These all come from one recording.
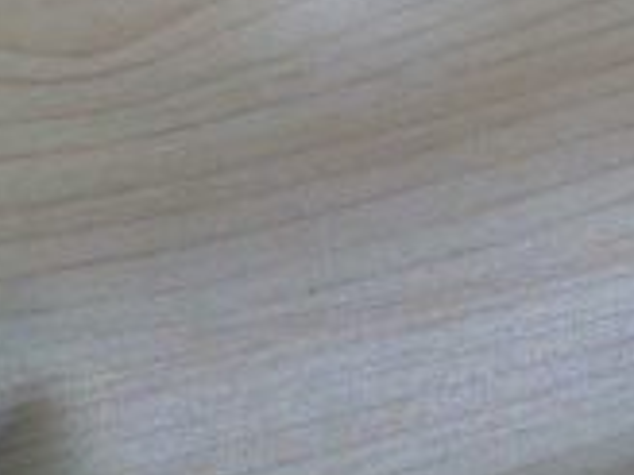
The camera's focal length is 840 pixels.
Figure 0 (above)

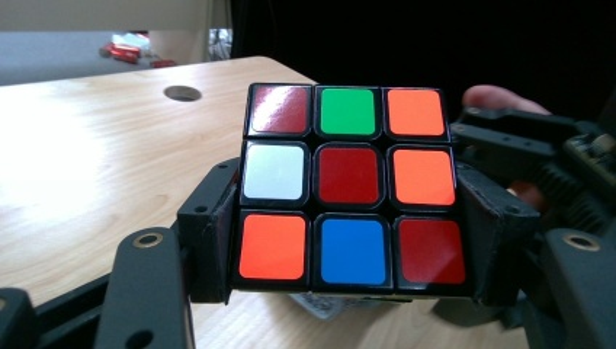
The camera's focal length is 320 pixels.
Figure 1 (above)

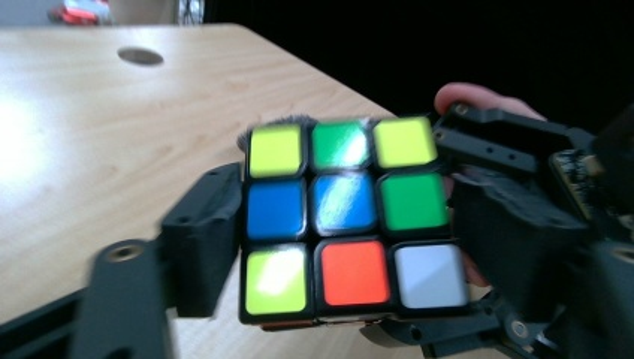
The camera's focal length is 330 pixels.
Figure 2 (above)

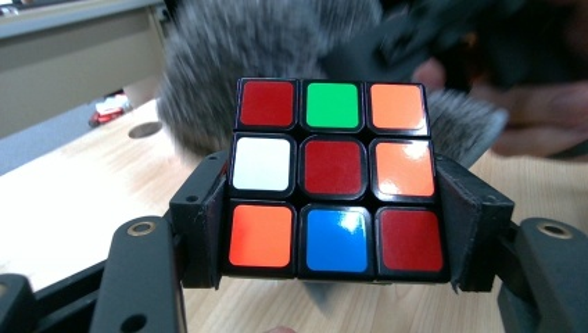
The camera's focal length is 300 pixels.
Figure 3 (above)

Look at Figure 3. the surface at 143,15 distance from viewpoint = 1.62 meters
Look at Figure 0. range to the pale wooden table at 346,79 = 0.12 meters
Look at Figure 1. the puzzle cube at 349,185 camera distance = 0.09 meters
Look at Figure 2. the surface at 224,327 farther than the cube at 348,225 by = 0.10 meters
